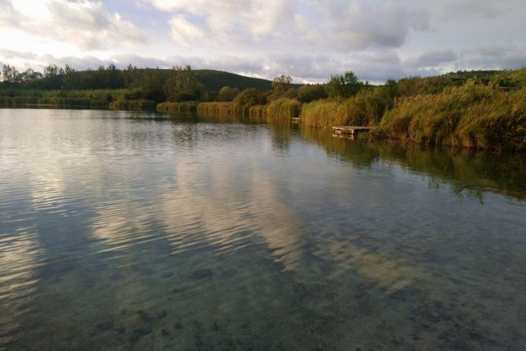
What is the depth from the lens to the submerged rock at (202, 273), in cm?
427.7
